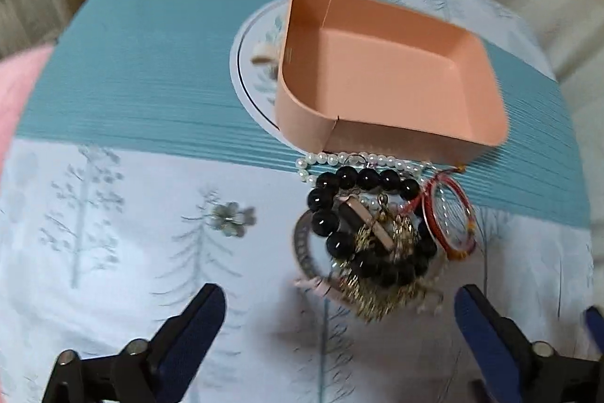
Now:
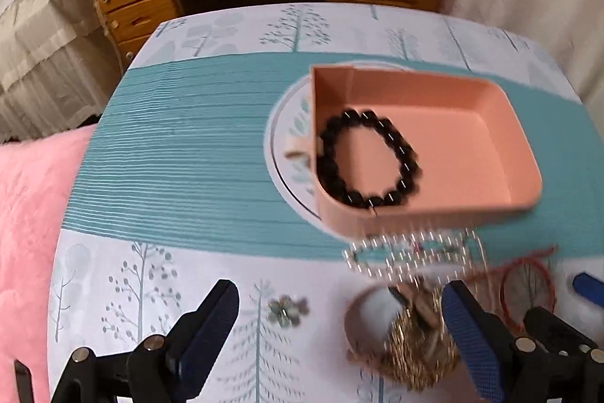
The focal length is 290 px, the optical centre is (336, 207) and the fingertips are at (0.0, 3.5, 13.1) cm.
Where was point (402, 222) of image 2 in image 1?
[362, 143]
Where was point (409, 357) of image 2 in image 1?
[361, 280]
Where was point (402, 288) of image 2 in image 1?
[356, 206]
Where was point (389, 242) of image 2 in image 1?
[346, 159]
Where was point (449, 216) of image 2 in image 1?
[410, 144]
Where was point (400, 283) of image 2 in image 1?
[354, 201]
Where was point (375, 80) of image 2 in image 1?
[353, 7]
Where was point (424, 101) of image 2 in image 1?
[401, 38]
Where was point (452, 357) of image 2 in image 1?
[406, 292]
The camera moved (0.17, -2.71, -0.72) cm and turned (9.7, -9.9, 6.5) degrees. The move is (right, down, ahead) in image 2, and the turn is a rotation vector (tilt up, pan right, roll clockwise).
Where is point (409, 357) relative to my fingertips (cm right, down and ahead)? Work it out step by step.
Match in image 1: (361, 280)
Lens distortion: too large to triangulate
Depth ~ 15.5 cm
Right of the camera ~ 4.5 cm
Down from the camera ~ 9.1 cm
Offset = (right, down, depth) - fingertips = (4.5, 9.1, 15.5) - (0.0, 3.5, 13.1) = (4.5, 5.6, 2.4) cm
Would closing now pinch that exact spot? no
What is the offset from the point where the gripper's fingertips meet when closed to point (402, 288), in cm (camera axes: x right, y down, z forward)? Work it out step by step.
Match in image 1: (356, 206)
Lens distortion: too large to triangulate
Depth ~ 17.4 cm
Right of the camera ~ 4.1 cm
Down from the camera ~ 5.1 cm
Offset = (right, down, depth) - fingertips = (4.1, 5.1, 17.4) - (0.0, 3.5, 13.1) = (4.1, 1.6, 4.3) cm
Would closing now pinch that exact spot? no
